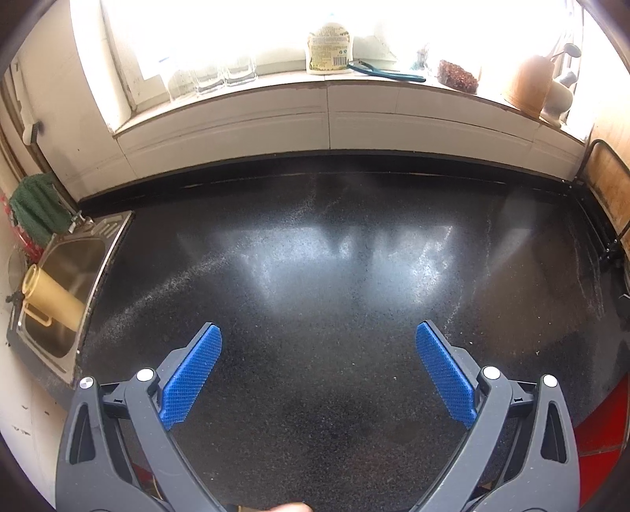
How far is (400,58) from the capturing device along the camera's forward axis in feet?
0.914

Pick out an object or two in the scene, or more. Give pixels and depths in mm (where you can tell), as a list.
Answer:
- black speckled countertop [315, 276]: 296 mm
- bottle [329, 49]: 267 mm
- yellow cup [51, 299]

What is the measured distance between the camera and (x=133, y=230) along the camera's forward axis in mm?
381

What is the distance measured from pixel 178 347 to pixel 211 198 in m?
0.266

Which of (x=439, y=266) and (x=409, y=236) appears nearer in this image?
(x=439, y=266)

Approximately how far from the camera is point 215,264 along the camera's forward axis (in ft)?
1.042

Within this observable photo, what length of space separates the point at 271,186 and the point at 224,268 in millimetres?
173

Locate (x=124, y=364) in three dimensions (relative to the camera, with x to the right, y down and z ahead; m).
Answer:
(-0.264, 0.150, 0.231)

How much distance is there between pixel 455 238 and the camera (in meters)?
0.314

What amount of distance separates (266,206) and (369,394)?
0.998ft

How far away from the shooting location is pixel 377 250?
31.2 centimetres

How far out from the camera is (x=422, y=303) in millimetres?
264

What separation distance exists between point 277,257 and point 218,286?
88 millimetres

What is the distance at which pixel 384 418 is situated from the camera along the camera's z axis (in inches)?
7.68

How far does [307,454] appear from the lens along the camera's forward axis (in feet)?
0.585

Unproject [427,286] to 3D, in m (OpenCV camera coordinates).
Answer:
(0.138, 0.038, 0.275)

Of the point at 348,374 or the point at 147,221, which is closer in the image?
the point at 348,374

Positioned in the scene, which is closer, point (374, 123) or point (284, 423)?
point (284, 423)
